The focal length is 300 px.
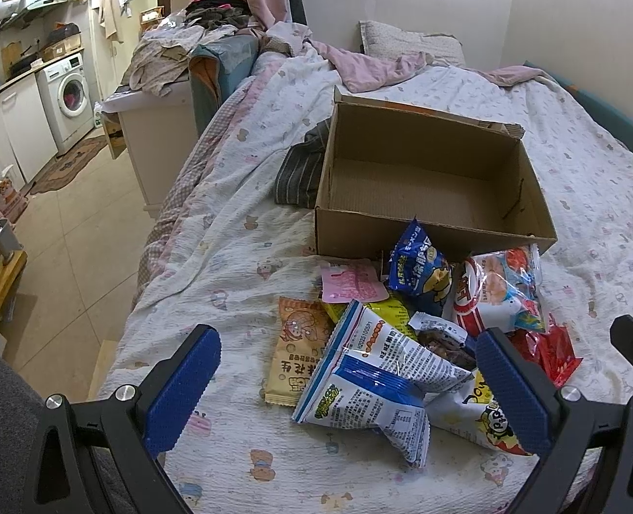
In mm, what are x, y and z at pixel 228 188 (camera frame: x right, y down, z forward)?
(-138, -104, 444)

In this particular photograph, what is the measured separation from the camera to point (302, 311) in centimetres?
28.5

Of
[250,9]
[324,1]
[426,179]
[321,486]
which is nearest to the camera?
[321,486]

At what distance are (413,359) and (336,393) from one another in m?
0.06

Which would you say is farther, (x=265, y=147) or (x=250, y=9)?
(x=250, y=9)

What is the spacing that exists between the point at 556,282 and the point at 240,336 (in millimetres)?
406

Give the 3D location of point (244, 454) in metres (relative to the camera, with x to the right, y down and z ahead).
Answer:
(-0.061, 0.155, 0.195)

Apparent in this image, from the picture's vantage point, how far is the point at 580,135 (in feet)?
2.30

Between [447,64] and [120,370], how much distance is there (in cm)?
133.6

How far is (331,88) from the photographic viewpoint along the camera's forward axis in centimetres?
76.3

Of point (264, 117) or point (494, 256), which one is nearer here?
point (494, 256)

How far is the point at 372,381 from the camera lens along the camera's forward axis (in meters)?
0.20

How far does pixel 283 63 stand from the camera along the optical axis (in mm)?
619

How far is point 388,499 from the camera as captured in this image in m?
0.16

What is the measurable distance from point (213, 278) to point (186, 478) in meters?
0.22

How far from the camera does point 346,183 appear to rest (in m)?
0.43

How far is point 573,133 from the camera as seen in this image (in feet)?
2.31
